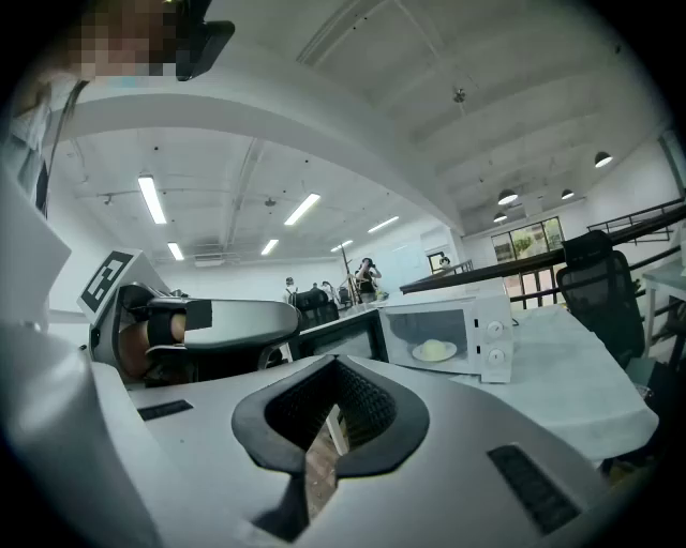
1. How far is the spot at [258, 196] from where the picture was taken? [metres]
3.27 m
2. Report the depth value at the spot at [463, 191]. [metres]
3.55 m
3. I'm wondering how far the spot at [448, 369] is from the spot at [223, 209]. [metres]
4.49 m
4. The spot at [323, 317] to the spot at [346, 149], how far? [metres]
1.52 m
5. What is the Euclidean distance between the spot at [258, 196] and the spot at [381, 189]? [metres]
3.09 m
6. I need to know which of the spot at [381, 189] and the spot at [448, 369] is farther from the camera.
the spot at [381, 189]
